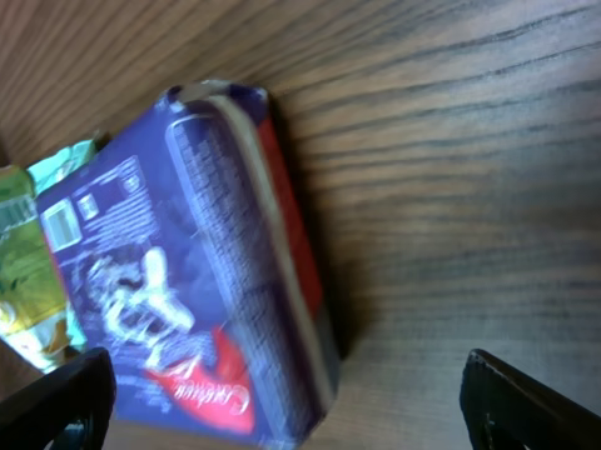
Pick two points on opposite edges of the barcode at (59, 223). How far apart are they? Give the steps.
Physical size: about 1.9 cm
Edge pixels: (53, 205), (68, 247)
Size in the image = sqrt((68 - 53)^2 + (247 - 205)^2) = 45 px
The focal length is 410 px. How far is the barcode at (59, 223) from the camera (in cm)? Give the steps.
Depth = focal length * physical size / size in the image = 410 * 1.9 / 45 = 17.3 cm
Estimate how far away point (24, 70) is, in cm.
27.1
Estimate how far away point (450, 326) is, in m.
0.144
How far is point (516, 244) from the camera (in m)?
0.124
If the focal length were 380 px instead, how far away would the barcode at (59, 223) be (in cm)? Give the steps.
Depth = focal length * physical size / size in the image = 380 * 1.9 / 45 = 16.0 cm
